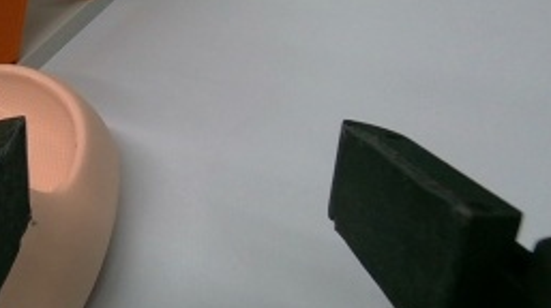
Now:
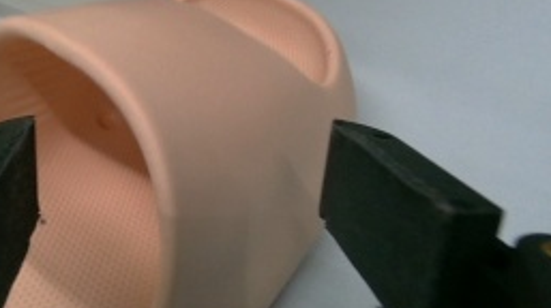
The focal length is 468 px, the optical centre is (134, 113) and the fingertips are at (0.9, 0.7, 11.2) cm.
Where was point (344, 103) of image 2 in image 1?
[88, 201]
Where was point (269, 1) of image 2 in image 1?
[34, 85]
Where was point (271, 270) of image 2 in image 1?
out of view
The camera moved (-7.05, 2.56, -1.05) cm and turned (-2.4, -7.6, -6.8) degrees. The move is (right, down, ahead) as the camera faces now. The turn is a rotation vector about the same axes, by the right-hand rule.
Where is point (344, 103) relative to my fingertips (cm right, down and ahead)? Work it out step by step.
In image 1: (88, 201)
Lens distortion: small
Without the rotation = (88, 201) rotated by (2.4, 7.6, 6.8) degrees = (141, 178)
Shift in x = 141 - 344 = -203 px
Pixels from centre = 141 - 134 = 7 px
Depth = (focal length * move right - pixels from centre * move ahead) / shift = (468 * (-7.05) - 7 * (-1.05)) / (-203) = (-3299.4 - (-7.35)) / (-203) = -3292.05 / (-203) = 16.2 cm
Right of the camera = (x - centre x) * depth / focal length = (344 - 134) * 16.2 / 468 = 7.3 cm
Down from the camera = (y - centre y) * depth / focal length = (103 - 113) * 16.2 / 468 = -0.3 cm
From the fingertips = (right, down, depth) - fingertips = (7.3, -0.3, 16.2) - (0.9, 0.7, 11.2) = (6.4, -1.0, 5.0) cm
Between the fingers? no
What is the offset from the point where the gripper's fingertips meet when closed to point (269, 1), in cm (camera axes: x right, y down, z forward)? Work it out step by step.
In image 1: (34, 85)
Lens distortion: small
Without the rotation = (34, 85) rotated by (2.4, 7.6, 6.8) degrees = (102, 58)
Shift in x = 102 - 269 = -167 px
Pixels from centre = 102 - 134 = -32 px
Depth = (focal length * move right - pixels from centre * move ahead) / shift = (468 * (-7.05) - (-32) * (-1.05)) / (-167) = (-3299.4 - 33.6) / (-167) = -3333 / (-167) = 20.0 cm
Right of the camera = (x - centre x) * depth / focal length = (269 - 134) * 20.0 / 468 = 5.8 cm
Down from the camera = (y - centre y) * depth / focal length = (1 - 113) * 20.0 / 468 = -4.8 cm
From the fingertips = (right, down, depth) - fingertips = (5.8, -4.8, 20.0) - (0.9, 0.7, 11.2) = (4.9, -5.5, 8.8) cm
Between the fingers? no
